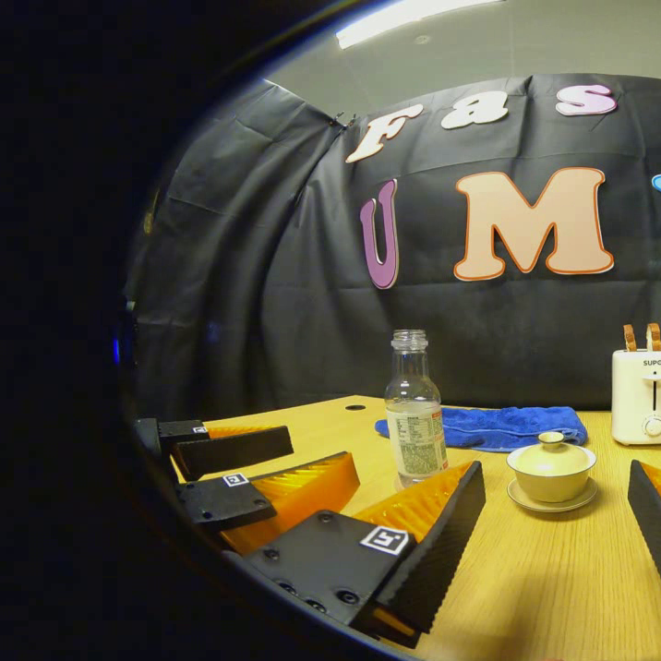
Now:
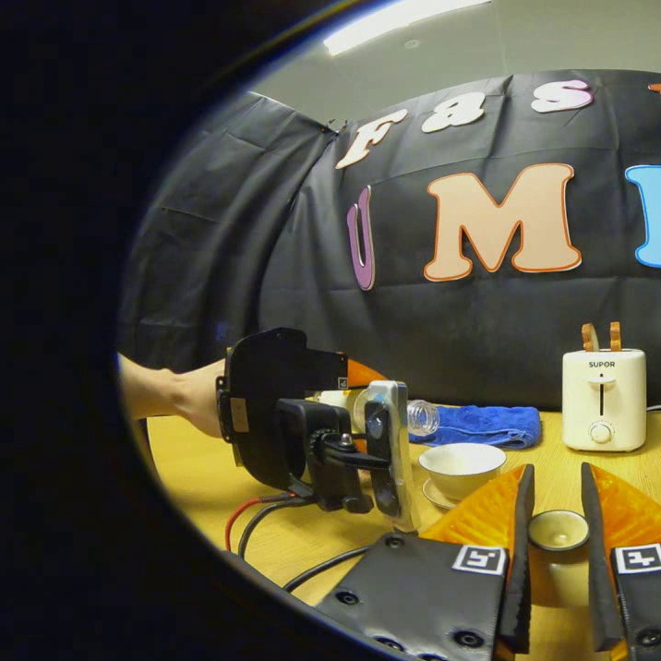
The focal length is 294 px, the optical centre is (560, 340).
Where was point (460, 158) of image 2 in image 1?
[485, 156]
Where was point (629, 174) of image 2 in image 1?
[656, 181]
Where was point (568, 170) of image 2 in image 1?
[599, 175]
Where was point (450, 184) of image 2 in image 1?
[480, 182]
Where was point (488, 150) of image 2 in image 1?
[516, 150]
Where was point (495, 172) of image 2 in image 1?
[524, 172]
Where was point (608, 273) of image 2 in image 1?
[638, 277]
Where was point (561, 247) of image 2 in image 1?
[595, 250]
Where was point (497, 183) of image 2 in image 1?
[528, 184]
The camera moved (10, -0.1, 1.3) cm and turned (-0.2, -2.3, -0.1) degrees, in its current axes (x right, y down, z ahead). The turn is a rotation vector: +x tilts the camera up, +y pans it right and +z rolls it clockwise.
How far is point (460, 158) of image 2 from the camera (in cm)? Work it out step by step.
In image 1: (485, 156)
Lens distortion: too large to triangulate
Depth ≈ 63.0 cm
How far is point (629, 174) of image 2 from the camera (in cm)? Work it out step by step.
In image 1: (656, 181)
Lens distortion: too large to triangulate
Depth ≈ 58.5 cm
